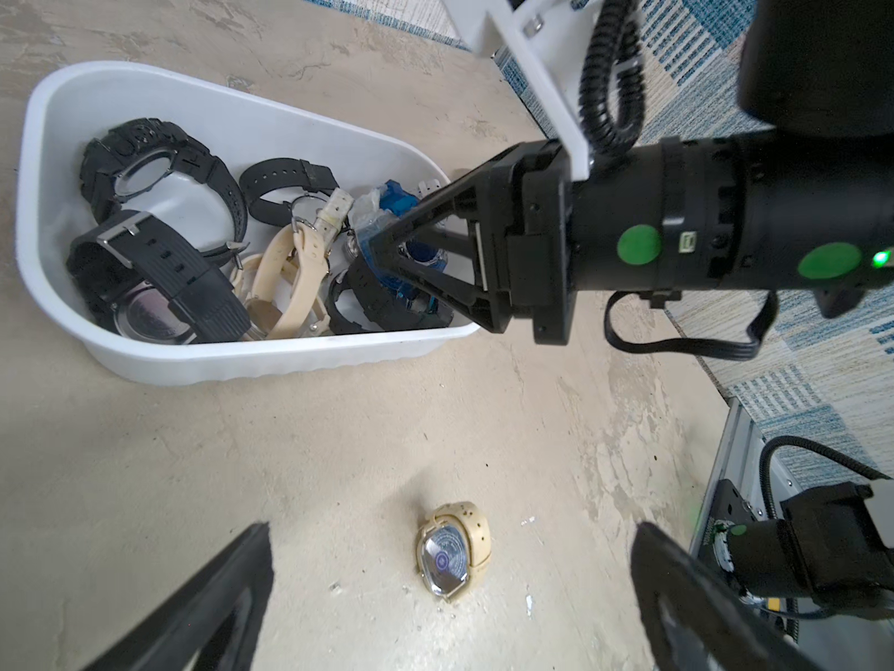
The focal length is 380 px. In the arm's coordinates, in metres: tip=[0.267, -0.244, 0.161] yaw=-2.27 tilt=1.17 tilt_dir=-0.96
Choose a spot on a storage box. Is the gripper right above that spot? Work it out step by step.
Storage box: pixel (86, 99)
Spot straight below the gripper: (308, 577)
Offset right in the image ≈ -0.162 m
Offset up in the image ≈ 0.176 m
Image right, in the arm's axes = (cos(yaw), sin(yaw)) = (cos(-2.27), sin(-2.27)) = (-0.644, -0.765)
Image up, in the arm's axes = (-sin(yaw), cos(yaw)) = (0.765, -0.644)
Move = offset right × image right + offset up × image up = -0.162 × (-0.644, -0.765) + 0.176 × (0.765, -0.644) = (0.239, 0.011) m
New position = tip + move = (0.267, -0.244) + (0.239, 0.011) = (0.506, -0.233) m
Length of the move = √(0.239² + 0.011²) = 0.239 m
Lined up (within 0.02 m)? 0.239 ≥ 0.02, so no
